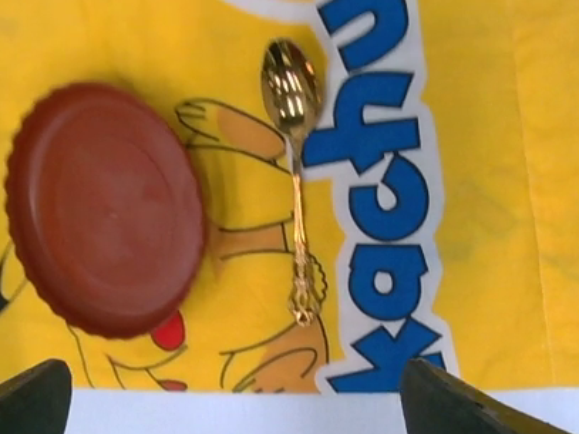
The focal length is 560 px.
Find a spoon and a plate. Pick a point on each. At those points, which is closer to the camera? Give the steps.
Spoon: at (290, 87), depth ≈ 29.7 cm
Plate: at (103, 188), depth ≈ 38.9 cm
Compare the depths: 29.7 < 38.9
Answer: spoon
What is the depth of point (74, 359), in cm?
44.8
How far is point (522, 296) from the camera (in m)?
0.29
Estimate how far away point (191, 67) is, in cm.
34.0
